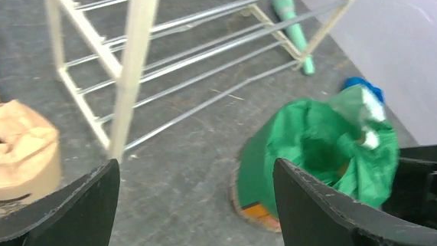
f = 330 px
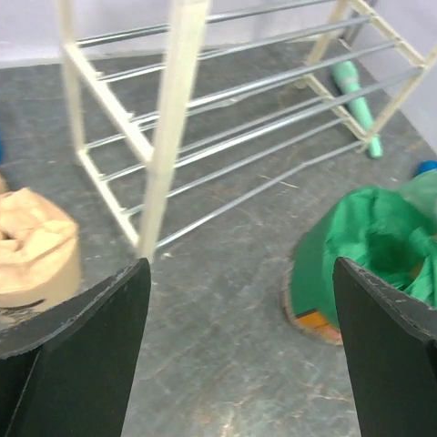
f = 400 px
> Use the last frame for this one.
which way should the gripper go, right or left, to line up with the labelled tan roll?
left
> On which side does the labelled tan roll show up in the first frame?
left
